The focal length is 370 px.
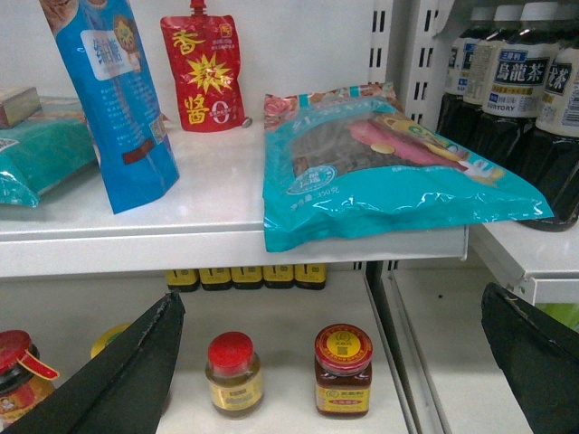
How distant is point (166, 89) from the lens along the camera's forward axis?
1.803ft

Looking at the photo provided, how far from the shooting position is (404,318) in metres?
0.641

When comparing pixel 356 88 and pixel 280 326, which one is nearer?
pixel 356 88

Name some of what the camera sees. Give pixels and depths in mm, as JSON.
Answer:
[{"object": "blue pouch", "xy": [122, 108], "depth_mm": 286}, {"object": "teal snack bag", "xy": [389, 173], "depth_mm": 277}]

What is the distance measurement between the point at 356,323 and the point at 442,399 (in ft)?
0.595

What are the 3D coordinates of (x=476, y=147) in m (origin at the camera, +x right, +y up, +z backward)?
(0.228, 0.099, -0.459)

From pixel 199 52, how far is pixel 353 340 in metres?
0.430

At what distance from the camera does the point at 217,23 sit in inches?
19.06

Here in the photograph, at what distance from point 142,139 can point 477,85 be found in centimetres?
39.8

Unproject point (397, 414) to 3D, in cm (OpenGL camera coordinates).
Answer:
(13.4, -24.9, -47.8)

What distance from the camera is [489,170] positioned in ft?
1.006

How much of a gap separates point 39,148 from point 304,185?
0.238 m

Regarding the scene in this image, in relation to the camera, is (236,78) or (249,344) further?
(236,78)

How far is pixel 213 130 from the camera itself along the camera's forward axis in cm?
53.5

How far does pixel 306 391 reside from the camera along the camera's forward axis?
505 mm

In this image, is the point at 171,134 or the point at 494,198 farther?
the point at 171,134

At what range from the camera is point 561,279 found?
1.051 feet

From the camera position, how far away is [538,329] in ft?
0.260
